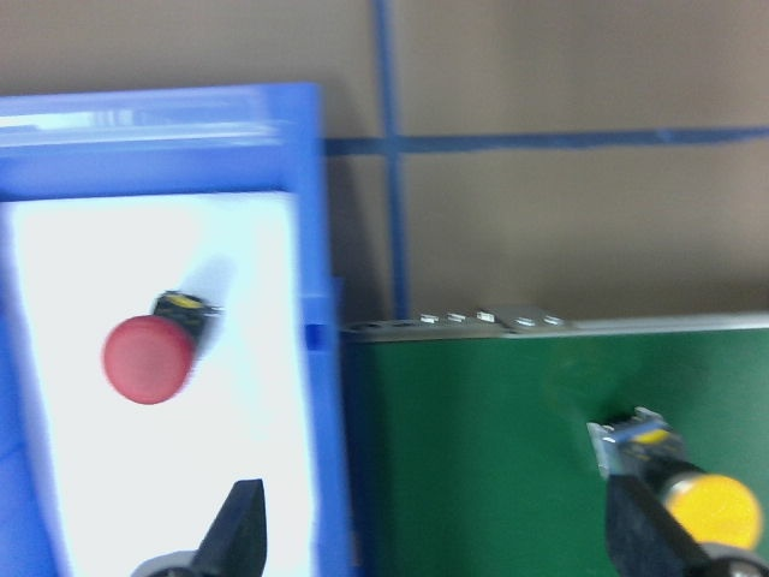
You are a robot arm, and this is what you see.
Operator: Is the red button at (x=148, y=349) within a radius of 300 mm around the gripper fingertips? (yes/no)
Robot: Yes
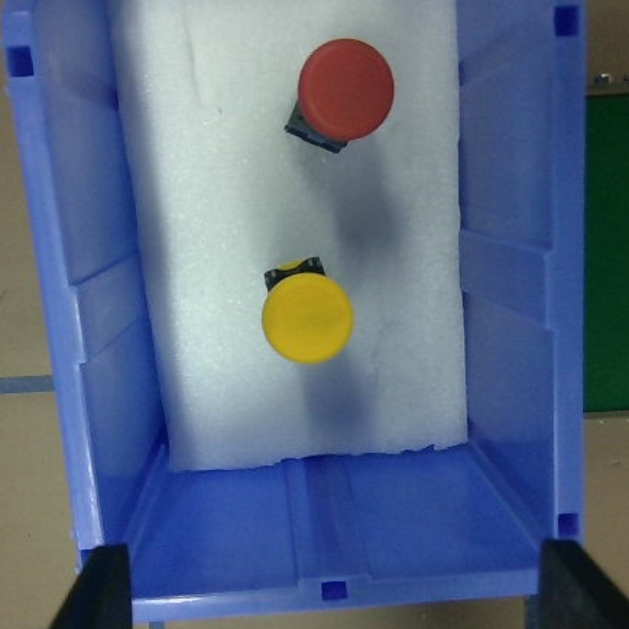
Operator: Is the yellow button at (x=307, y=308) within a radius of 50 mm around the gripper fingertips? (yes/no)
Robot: No
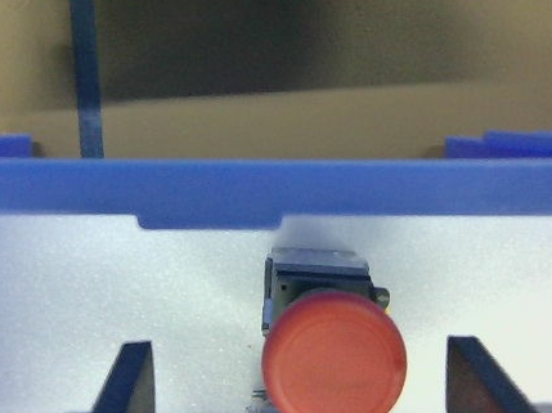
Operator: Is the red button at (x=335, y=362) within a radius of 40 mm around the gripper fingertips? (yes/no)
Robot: Yes
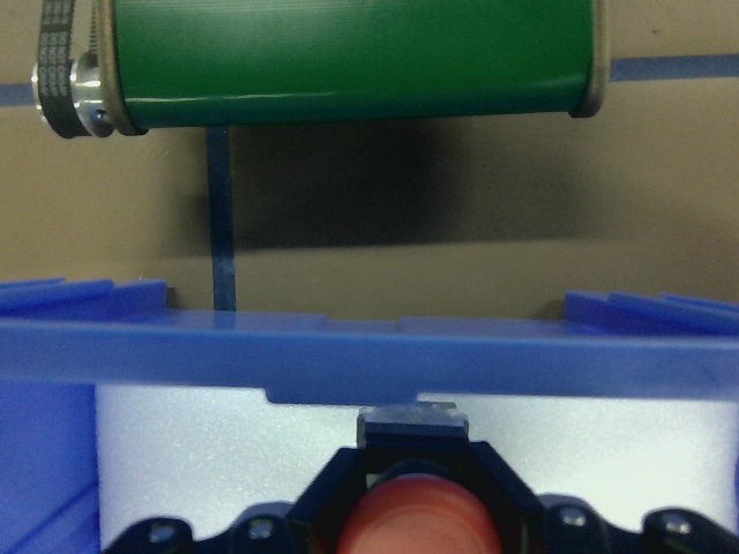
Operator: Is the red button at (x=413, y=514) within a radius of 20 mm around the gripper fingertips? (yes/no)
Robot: No
